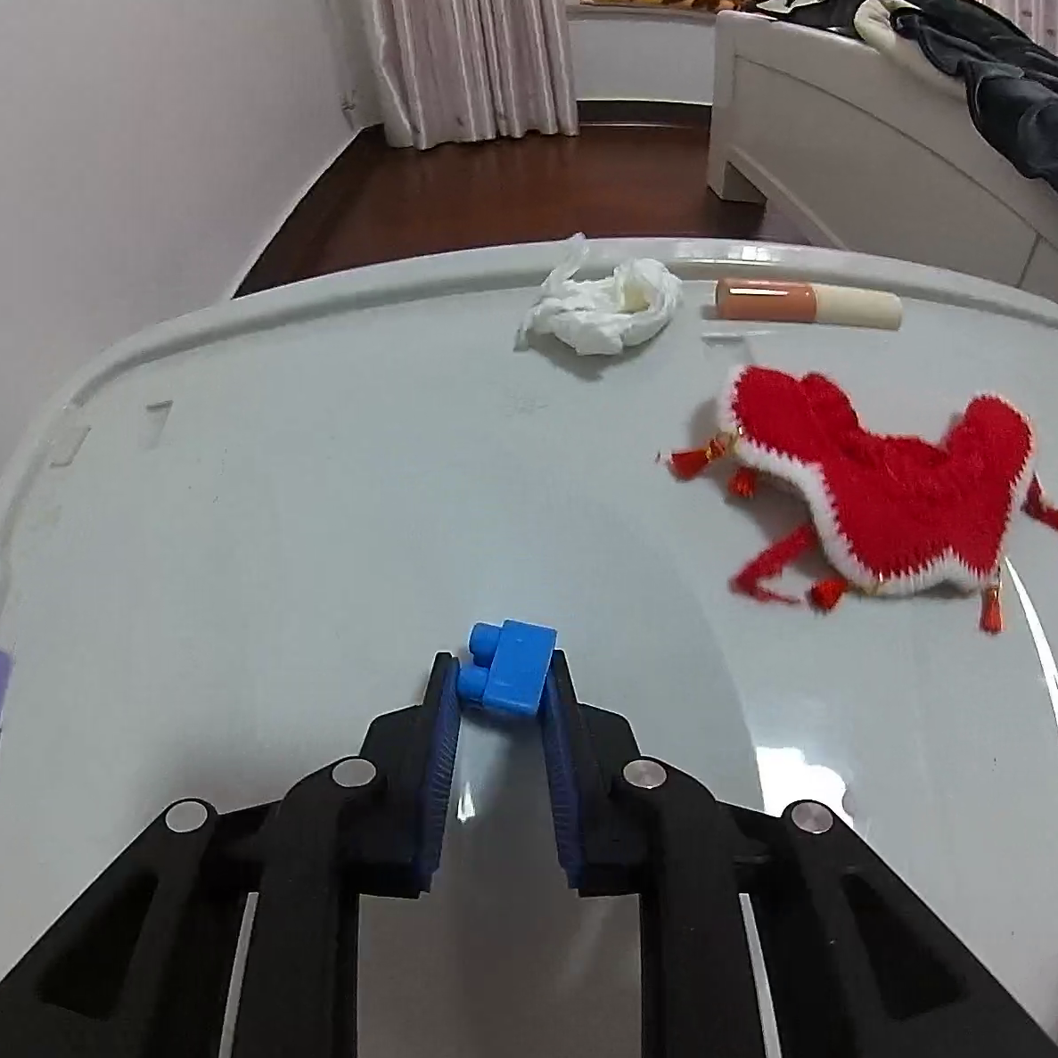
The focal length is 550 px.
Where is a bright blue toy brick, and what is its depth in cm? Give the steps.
Location: (507, 666)
Endpoints: (492, 714), (516, 620)
Size in pixels = √((516 − 492)² + (714 − 620)²) = 97 px
True size ≈ 2.1 cm
Depth = focal length × true size ÷ size in pixels = 550 × 2.1 ÷ 97 = 11.9 cm
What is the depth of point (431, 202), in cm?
113.7
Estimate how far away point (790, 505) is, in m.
0.14
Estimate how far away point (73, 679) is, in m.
0.13
